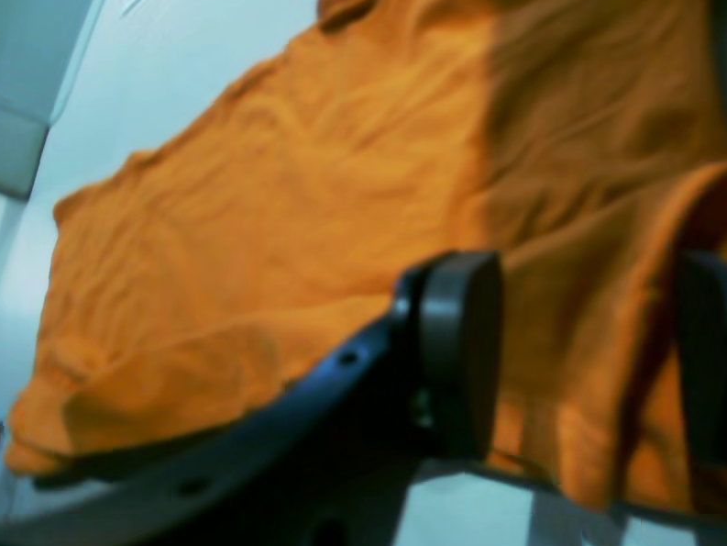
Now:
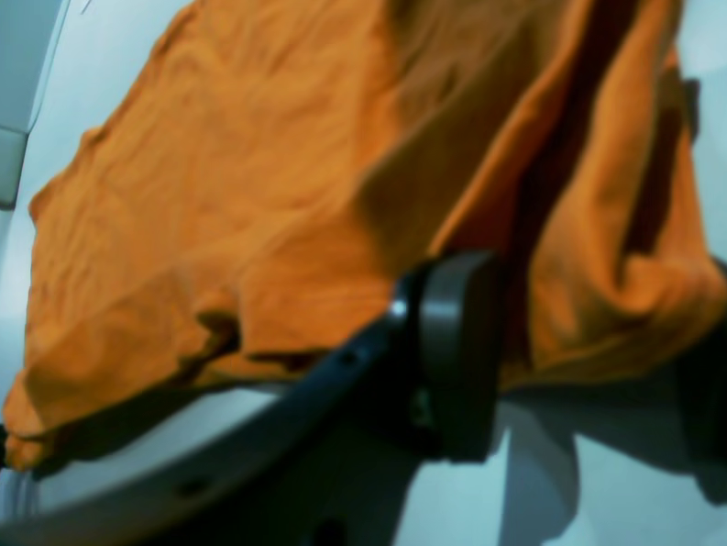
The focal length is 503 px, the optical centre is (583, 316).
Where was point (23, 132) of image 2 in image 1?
[43, 123]
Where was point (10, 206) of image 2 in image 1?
[23, 196]
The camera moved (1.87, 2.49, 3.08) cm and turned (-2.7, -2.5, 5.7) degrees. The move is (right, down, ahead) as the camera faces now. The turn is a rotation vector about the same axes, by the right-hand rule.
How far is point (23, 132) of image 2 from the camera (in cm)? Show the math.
Same point in image 1: (43, 123)
Lens distortion: too large to triangulate
Depth ≈ 62.0 cm
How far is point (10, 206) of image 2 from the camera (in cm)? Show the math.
Same point in image 1: (23, 196)
Lens distortion: too large to triangulate
Depth ≈ 57.5 cm
